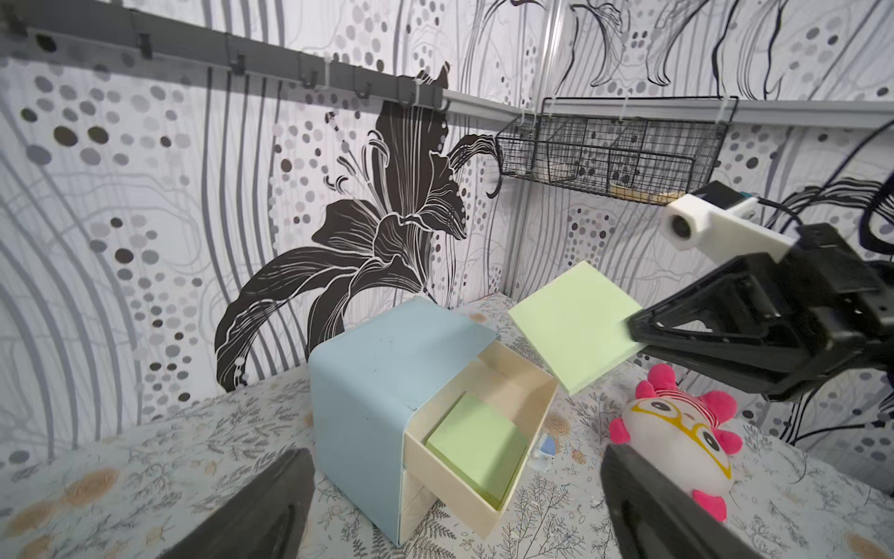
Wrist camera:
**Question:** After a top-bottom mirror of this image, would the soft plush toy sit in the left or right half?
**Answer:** right

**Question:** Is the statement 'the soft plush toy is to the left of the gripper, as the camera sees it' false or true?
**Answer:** false

